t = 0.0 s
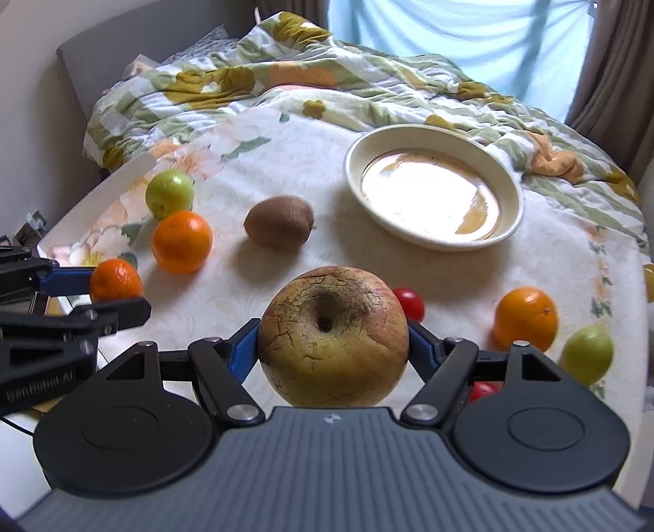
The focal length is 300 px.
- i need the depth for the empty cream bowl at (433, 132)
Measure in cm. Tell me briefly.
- I'd say 34.8 cm.
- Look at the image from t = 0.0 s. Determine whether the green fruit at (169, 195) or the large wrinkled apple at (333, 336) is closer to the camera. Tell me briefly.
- That's the large wrinkled apple.
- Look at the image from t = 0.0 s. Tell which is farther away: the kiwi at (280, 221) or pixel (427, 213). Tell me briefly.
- That's pixel (427, 213).
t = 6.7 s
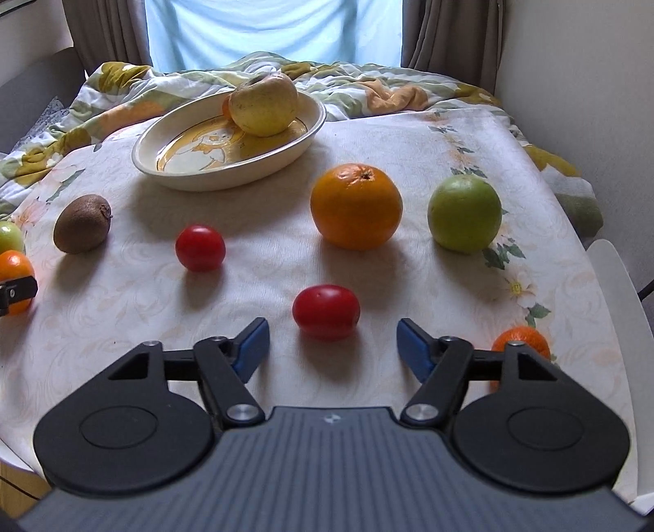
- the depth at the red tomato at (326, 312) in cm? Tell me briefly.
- Maybe 14.2 cm.
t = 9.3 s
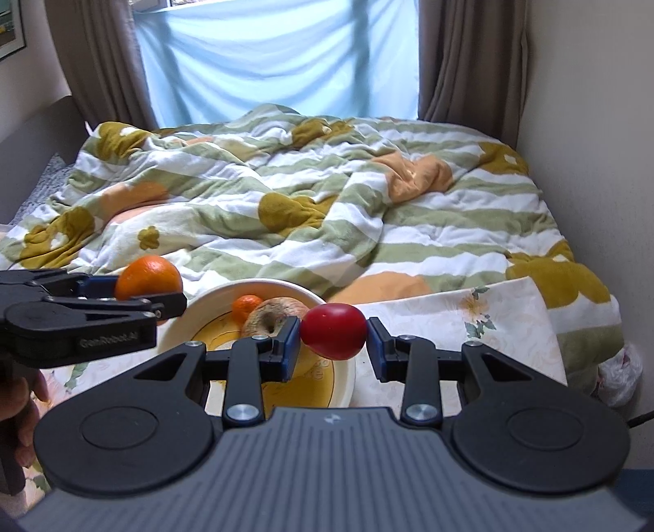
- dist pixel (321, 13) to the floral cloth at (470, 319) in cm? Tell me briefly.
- Around 128.4 cm, point to point.
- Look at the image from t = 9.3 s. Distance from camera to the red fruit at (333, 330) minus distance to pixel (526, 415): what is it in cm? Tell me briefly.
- Close to 7.9 cm.
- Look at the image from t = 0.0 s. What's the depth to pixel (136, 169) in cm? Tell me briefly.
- I'd estimate 32.0 cm.
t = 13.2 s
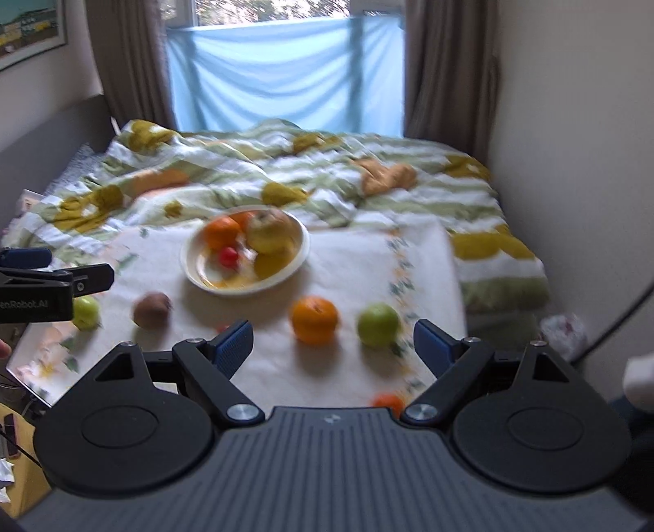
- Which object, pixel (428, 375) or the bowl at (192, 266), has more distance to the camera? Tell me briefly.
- Looks like the bowl at (192, 266).
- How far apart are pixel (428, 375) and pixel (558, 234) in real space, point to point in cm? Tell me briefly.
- Approximately 73.8 cm.
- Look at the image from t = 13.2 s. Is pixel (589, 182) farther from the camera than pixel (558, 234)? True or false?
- False
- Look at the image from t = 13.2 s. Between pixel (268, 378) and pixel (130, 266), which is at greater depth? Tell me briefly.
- Probably pixel (130, 266).
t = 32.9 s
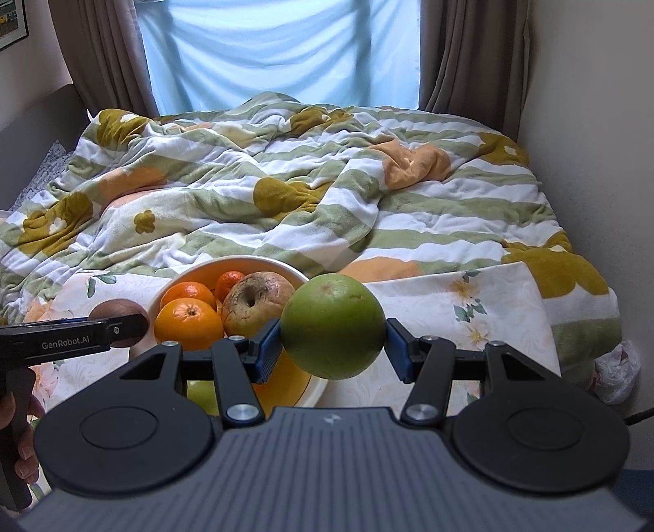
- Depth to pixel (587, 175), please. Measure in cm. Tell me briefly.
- 62.0 cm from the camera.
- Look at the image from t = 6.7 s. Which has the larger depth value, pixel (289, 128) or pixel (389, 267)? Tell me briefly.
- I'd go with pixel (289, 128).
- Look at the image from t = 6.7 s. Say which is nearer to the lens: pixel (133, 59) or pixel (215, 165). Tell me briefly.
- Pixel (215, 165) is nearer the lens.
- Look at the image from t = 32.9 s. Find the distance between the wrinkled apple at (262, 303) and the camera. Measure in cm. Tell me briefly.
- I'd say 23.0 cm.
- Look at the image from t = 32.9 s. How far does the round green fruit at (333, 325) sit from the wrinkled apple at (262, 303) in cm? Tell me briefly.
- Close to 12.7 cm.
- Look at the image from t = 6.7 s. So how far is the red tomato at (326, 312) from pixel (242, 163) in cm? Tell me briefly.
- Approximately 12.8 cm.
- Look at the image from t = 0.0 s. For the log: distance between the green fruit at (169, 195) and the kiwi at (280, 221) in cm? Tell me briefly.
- roughly 12.4 cm
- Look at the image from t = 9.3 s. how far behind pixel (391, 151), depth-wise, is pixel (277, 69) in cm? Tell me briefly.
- Estimated 33.5 cm.
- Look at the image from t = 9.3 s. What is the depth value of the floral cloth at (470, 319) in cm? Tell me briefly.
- That's 30.0 cm.
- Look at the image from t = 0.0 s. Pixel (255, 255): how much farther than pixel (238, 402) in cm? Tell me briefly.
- Roughly 20.9 cm.
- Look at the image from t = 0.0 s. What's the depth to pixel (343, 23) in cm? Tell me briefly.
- It's 130.7 cm away.
